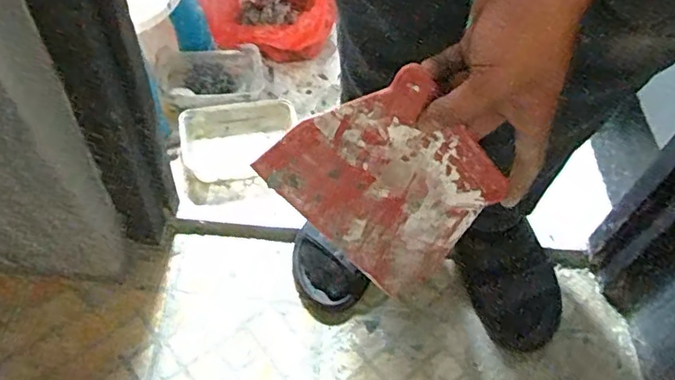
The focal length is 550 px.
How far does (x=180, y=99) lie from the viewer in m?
0.867

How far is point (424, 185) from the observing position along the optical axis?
0.411 m

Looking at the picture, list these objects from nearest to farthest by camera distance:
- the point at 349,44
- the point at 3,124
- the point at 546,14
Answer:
the point at 546,14, the point at 3,124, the point at 349,44

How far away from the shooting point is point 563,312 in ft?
2.500

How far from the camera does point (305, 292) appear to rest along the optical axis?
2.450 feet

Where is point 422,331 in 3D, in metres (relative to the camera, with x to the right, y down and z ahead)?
(0.114, 0.189, 0.734)

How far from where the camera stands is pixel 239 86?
944 millimetres

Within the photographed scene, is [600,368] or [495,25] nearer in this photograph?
[495,25]

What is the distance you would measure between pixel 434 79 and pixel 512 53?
0.184 feet

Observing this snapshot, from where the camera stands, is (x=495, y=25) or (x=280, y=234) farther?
(x=280, y=234)

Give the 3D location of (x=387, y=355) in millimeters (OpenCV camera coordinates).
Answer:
(65, 213, 706)

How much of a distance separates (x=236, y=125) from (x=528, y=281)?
49.7 cm

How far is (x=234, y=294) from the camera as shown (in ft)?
2.472

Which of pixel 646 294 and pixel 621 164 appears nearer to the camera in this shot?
pixel 646 294

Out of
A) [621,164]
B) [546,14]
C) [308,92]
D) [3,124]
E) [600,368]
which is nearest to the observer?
[546,14]

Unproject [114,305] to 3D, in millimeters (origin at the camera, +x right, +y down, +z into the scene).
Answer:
(-289, 149, 712)

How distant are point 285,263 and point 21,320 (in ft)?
1.124

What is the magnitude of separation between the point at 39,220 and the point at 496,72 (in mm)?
525

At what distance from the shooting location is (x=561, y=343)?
2.443ft

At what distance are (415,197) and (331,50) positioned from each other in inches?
25.66

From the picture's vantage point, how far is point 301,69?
0.968 meters

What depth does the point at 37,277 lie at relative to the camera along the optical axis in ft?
2.386

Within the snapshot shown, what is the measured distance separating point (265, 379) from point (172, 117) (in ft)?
1.416
